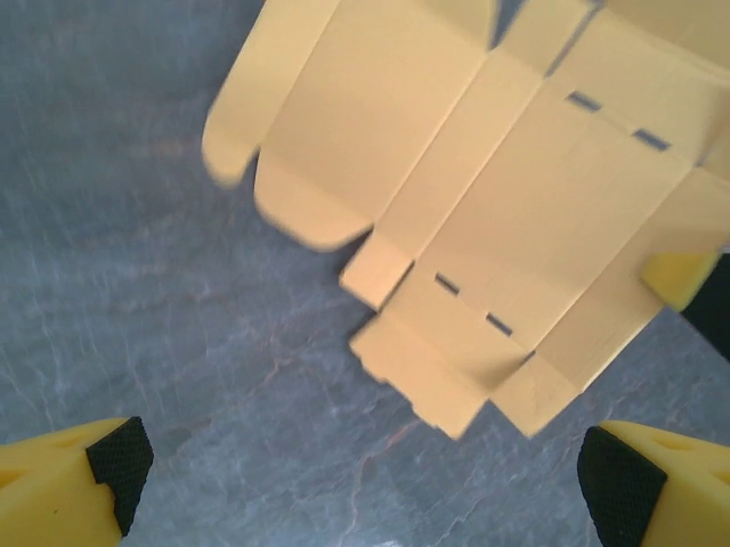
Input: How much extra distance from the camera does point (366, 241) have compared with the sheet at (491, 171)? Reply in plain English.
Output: My estimate is 5.5 cm.
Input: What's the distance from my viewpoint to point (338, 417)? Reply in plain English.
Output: Roughly 31.6 cm from the viewpoint.
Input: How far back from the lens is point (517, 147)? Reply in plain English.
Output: 28.3 cm from the camera.
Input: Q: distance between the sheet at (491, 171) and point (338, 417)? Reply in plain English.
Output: 19.7 cm or so.
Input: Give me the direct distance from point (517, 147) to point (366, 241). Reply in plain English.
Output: Best guess: 12.5 cm.
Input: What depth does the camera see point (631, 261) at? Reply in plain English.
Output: 26.5 cm, roughly.
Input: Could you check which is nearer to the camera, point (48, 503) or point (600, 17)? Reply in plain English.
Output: Pretty sure it's point (48, 503).
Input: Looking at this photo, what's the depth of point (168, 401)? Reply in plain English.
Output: Close to 26.9 cm.
